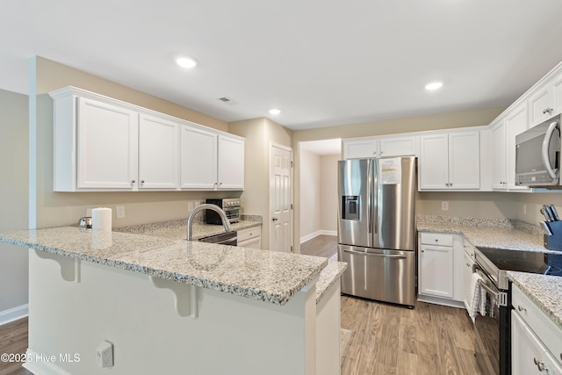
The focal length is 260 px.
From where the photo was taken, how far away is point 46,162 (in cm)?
210

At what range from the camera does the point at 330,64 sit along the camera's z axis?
86.0 inches

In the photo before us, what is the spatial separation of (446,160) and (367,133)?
1.18 metres

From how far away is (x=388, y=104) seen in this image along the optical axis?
323cm

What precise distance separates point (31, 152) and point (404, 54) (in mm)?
3115

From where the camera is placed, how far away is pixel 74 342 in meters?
1.69

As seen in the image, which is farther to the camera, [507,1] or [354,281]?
[354,281]

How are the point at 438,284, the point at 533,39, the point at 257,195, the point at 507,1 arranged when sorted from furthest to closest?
1. the point at 257,195
2. the point at 438,284
3. the point at 533,39
4. the point at 507,1

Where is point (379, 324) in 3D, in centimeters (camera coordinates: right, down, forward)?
(104, 145, 270)

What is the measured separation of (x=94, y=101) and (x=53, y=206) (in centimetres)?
94

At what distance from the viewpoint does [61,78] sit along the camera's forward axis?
2180 millimetres

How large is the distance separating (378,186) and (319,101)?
1.29 meters

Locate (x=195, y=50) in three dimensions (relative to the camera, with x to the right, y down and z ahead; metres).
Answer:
(-0.66, -1.06, 1.97)

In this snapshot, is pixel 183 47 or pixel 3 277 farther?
pixel 3 277

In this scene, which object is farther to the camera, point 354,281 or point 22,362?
point 354,281

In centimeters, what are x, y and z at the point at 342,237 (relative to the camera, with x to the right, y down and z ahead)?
(83, 67, 343)

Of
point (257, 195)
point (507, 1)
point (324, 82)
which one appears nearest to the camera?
point (507, 1)

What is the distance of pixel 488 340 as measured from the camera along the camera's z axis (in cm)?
173

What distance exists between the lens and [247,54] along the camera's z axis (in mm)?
2043

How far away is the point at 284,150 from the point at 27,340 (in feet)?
12.3

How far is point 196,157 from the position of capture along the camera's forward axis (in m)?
3.18

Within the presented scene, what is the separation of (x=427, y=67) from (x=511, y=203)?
2310 millimetres

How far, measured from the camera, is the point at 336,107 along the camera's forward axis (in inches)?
132
